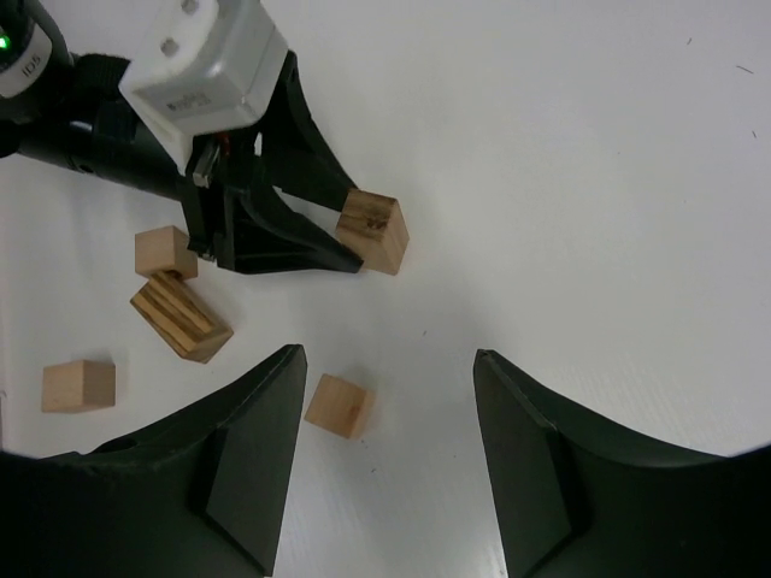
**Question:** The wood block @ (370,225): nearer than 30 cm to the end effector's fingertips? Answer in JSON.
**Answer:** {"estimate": true}

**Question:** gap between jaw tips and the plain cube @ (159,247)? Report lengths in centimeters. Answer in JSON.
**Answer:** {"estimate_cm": 23.8}

